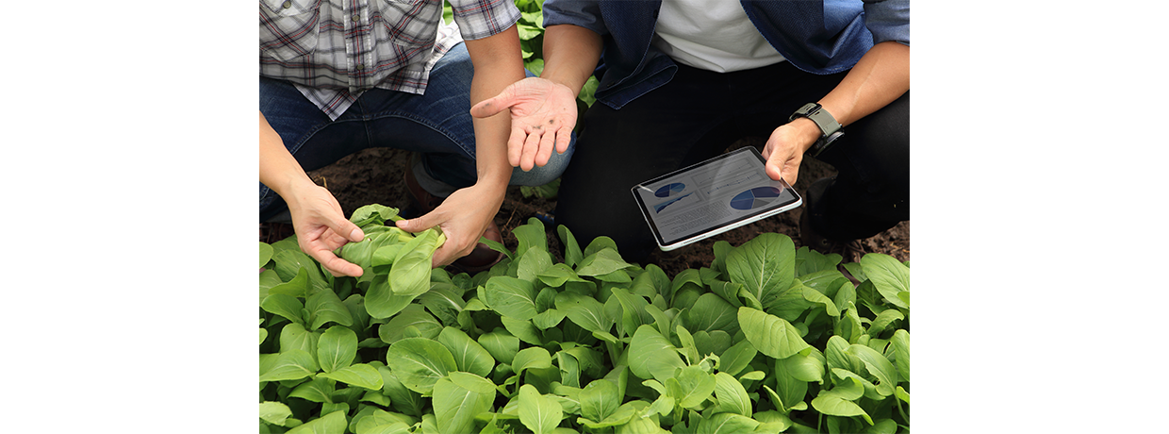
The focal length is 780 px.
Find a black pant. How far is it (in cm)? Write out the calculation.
Position in the image: (711, 132)
Opposite edges: (574, 157), (907, 146)
Span in the image = √((907 - 574)² + (157 - 146)²) = 333 px
Actual span ≈ 57.7 cm
Distance = focal length × actual span / span in the image = 780 × 57.7 / 333 = 135.2 cm
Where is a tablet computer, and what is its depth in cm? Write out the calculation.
Position in the image: (712, 198)
Opposite edges: (642, 214), (787, 183)
Span in the image = √((787 - 642)² + (214 - 183)²) = 148 px
Actual span ≈ 22.3 cm
Distance = focal length × actual span / span in the image = 780 × 22.3 / 148 = 117.5 cm
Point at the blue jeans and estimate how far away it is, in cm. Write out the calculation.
Position in the image: (393, 130)
Opposite edges: (269, 123), (575, 135)
Span in the image = √((575 - 269)² + (135 - 123)²) = 306 px
Actual span ≈ 52.5 cm
Distance = focal length × actual span / span in the image = 780 × 52.5 / 306 = 133.8 cm
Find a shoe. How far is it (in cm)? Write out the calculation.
Position in the image: (480, 250)
Opposite edges: (403, 175), (493, 264)
Span in the image = √((493 - 403)² + (264 - 175)²) = 127 px
Actual span ≈ 22.9 cm
Distance = focal length × actual span / span in the image = 780 × 22.9 / 127 = 140.6 cm
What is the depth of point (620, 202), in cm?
134.0
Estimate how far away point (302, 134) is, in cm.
129.2
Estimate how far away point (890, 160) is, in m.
1.218
